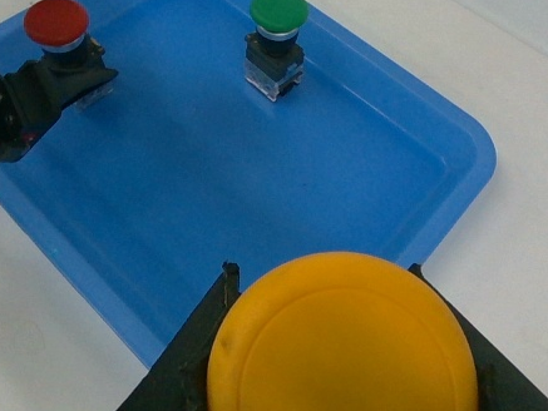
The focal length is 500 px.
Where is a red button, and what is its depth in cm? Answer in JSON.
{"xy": [57, 21], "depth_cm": 30.2}
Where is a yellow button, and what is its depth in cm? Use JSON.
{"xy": [340, 364], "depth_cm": 6.9}
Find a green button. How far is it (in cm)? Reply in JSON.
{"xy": [280, 9], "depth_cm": 32.2}
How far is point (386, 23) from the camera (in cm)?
43.4
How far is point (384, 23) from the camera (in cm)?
43.4
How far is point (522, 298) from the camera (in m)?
0.32
